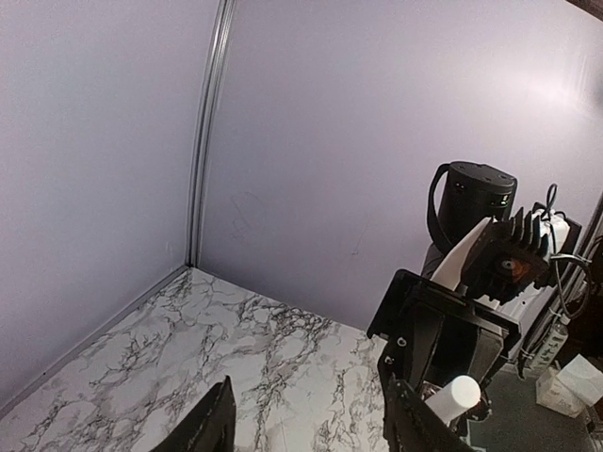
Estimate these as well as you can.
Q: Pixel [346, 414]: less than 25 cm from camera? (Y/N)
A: N
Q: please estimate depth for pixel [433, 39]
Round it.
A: 56 cm
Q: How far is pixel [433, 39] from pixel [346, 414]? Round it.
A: 78 cm
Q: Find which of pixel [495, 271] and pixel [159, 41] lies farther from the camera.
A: Pixel [159, 41]
